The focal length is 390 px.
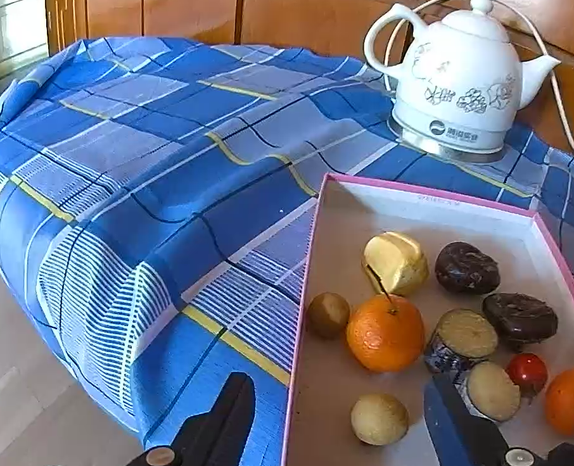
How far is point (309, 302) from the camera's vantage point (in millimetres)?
222

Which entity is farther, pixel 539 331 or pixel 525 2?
pixel 525 2

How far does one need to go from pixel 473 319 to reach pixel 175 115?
1.362ft

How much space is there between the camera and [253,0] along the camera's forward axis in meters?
0.707

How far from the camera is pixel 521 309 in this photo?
0.643ft

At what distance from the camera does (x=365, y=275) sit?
0.834 feet

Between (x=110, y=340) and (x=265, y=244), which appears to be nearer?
(x=110, y=340)

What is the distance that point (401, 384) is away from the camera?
19.0 centimetres

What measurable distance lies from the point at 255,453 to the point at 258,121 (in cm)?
33.7

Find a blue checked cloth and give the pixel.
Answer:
[139,167]

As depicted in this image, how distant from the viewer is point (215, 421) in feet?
0.291

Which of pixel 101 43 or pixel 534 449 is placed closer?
pixel 534 449

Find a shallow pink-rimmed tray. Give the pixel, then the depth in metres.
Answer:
(468, 209), 0.295 metres

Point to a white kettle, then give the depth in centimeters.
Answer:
(462,85), 36.4 centimeters

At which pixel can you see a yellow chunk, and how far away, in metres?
(395, 263), 0.229 metres

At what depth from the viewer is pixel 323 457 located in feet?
0.521

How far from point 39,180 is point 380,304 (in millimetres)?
359

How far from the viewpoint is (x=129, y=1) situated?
91.5 centimetres

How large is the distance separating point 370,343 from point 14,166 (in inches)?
17.23

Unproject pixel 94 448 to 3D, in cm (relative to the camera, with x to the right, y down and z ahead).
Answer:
(-40.2, 40.9, 62.4)

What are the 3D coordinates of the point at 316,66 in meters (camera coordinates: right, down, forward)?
(0.045, -0.300, 0.656)

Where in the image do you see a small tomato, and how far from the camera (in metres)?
(526,371), 0.172 metres
